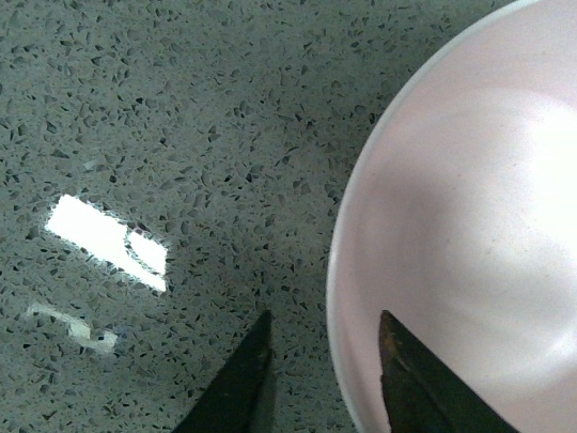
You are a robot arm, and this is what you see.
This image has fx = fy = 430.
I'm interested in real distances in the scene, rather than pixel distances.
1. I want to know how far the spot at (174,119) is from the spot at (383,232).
67 millimetres
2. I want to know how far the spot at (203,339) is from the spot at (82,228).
46 millimetres
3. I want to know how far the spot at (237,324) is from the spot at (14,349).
63 millimetres
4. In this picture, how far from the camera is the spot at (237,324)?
124 millimetres
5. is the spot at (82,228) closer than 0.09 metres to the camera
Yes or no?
no
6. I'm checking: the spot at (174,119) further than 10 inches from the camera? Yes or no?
no
